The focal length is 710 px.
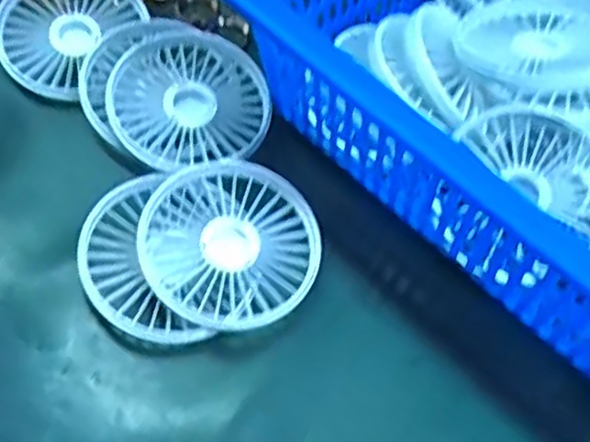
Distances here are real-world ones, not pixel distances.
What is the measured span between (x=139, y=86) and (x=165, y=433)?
0.636ft

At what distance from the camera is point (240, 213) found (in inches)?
14.34

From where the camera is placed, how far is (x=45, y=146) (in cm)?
40.5

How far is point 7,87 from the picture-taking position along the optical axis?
423 millimetres

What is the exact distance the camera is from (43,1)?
44.3cm

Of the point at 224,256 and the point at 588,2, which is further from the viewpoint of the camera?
the point at 588,2

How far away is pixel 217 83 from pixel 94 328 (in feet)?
0.508

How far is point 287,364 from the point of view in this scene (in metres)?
0.347

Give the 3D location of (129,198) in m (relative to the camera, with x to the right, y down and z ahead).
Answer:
(-0.086, -0.012, 0.370)

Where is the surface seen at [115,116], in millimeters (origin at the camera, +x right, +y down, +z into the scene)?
(-98, -57, 389)

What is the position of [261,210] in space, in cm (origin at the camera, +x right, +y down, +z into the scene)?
(-1.7, -0.5, 36.9)

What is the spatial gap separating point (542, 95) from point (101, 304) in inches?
9.48

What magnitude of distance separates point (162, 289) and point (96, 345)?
0.043m

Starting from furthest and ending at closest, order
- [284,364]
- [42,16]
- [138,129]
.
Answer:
[42,16], [138,129], [284,364]

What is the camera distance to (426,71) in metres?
0.368

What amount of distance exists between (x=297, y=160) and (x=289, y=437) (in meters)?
0.160

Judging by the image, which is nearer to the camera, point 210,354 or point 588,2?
point 210,354

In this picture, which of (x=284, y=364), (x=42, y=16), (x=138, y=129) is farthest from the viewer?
(x=42, y=16)

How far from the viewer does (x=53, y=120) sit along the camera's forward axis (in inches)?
16.44

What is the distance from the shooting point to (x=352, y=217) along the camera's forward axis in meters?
0.408

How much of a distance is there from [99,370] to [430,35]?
0.241 m

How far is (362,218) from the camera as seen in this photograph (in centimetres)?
40.9

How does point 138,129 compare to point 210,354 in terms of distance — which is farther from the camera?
point 138,129
